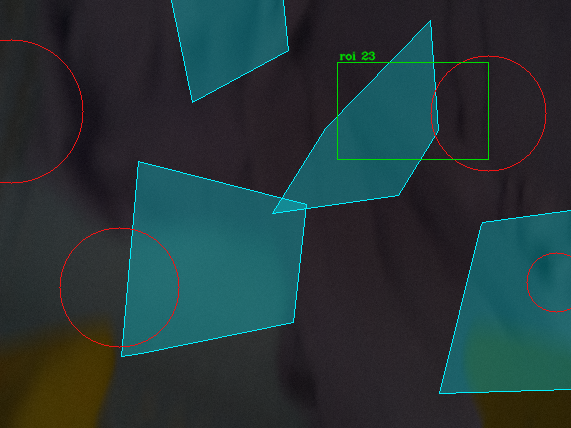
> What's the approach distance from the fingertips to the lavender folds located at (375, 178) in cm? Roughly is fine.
5cm
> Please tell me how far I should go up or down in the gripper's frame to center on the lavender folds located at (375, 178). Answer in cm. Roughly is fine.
3cm up
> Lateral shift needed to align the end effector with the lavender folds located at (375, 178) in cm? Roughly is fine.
3cm to the right
